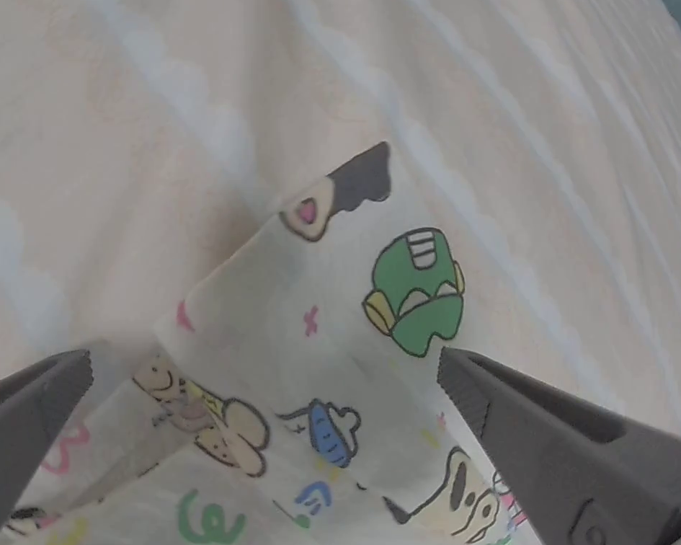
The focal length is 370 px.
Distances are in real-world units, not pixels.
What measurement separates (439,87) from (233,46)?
4.12 inches

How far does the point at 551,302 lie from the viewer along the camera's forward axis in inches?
7.78

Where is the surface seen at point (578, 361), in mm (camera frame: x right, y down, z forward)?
(138, 57, 208)

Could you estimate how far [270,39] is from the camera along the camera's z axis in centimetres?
12.0

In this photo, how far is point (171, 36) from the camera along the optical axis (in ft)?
0.34

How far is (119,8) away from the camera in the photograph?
3.70 inches

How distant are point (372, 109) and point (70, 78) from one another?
0.383 feet

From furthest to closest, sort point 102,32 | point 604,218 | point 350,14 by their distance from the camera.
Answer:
point 604,218 > point 350,14 > point 102,32

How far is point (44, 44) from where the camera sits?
0.08 m

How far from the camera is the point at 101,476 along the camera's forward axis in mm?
95

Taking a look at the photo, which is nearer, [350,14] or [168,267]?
[168,267]

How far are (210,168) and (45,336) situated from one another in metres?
0.07

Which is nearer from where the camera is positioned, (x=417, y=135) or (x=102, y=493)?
(x=102, y=493)

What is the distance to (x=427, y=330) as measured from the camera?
0.15 meters

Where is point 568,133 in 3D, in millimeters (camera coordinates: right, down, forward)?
(157, -83, 225)

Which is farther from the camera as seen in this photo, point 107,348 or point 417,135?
point 417,135

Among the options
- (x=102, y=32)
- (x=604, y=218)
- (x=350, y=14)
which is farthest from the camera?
(x=604, y=218)

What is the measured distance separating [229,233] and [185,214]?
0.01 meters

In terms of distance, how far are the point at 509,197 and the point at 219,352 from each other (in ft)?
0.51

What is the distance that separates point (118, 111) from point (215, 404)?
0.321ft

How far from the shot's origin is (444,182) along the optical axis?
0.16 metres

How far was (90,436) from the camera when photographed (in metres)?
0.09

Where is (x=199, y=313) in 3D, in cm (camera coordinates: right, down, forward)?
(-4.1, 1.3, 10.7)
